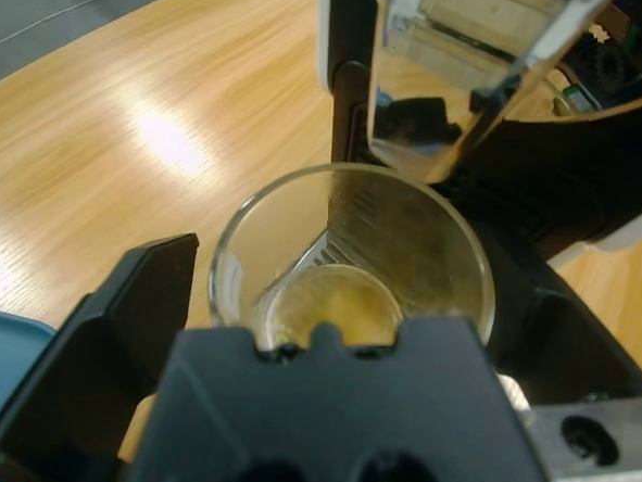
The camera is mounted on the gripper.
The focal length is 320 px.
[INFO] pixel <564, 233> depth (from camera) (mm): 86
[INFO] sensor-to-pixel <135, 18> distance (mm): 320
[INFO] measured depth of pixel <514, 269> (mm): 81
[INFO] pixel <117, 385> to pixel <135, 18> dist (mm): 374
